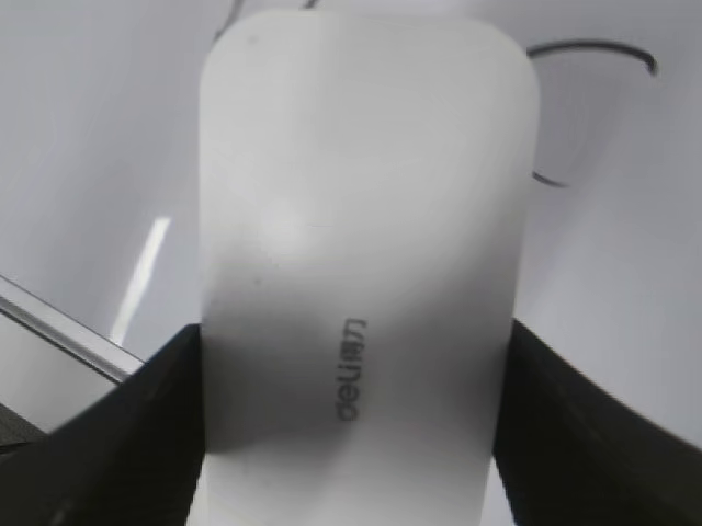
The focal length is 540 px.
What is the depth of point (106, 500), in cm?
6.4
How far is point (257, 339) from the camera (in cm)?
11.0
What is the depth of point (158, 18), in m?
0.298
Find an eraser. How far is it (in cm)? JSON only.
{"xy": [362, 219], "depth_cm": 10.6}
